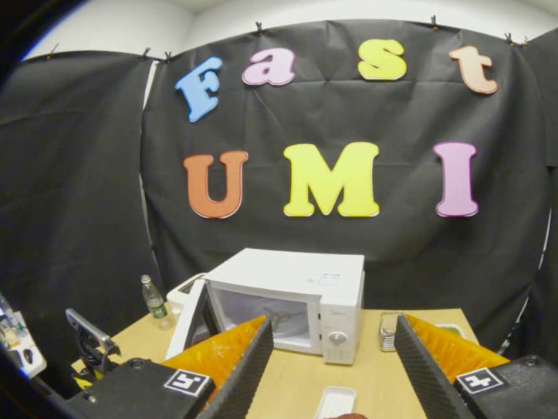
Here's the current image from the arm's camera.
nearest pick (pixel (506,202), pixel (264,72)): pixel (506,202)
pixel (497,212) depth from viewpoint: 665 millimeters
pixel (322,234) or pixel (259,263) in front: pixel (259,263)
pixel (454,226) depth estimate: 743 millimeters
